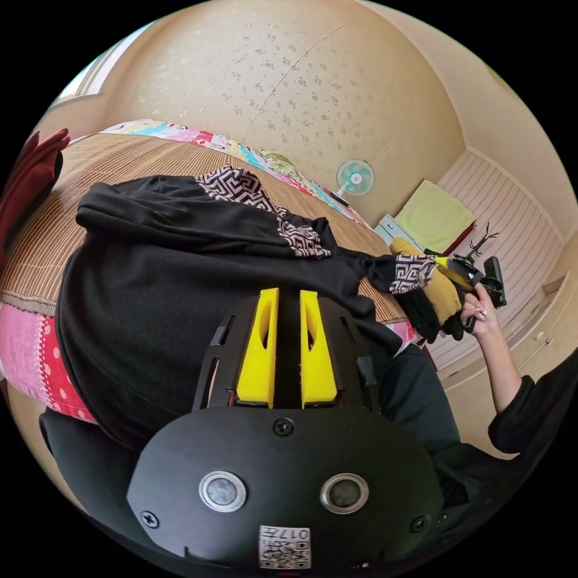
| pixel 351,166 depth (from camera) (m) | 1.31 |
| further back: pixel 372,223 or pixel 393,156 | pixel 372,223 |
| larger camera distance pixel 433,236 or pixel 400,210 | pixel 400,210 |
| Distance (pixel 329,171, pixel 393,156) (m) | 0.92 |
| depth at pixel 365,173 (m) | 1.32 |
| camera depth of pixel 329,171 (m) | 1.54 |
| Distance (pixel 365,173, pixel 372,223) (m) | 1.13 |
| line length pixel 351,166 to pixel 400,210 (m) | 1.44 |
